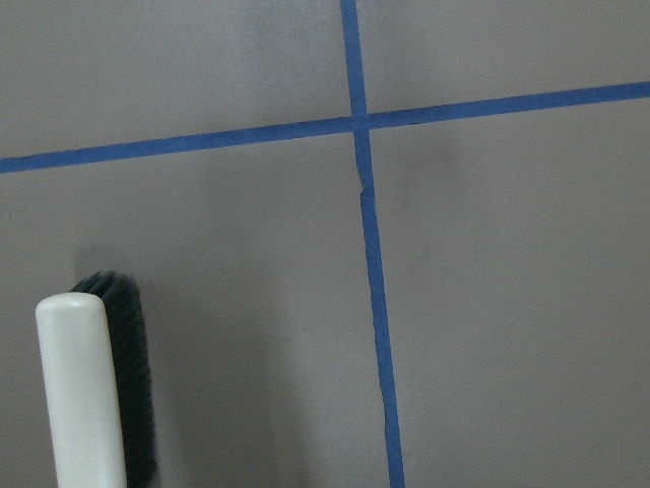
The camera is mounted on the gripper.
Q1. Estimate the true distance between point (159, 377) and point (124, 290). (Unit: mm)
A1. 65 mm.

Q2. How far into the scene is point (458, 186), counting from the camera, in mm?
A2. 308 mm.

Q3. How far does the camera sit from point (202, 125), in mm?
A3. 309 mm.

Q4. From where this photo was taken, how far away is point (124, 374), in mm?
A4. 321 mm.

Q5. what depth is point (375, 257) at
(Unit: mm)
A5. 313 mm.

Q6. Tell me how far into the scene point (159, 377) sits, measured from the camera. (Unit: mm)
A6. 322 mm.

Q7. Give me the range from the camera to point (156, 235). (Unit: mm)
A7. 315 mm.

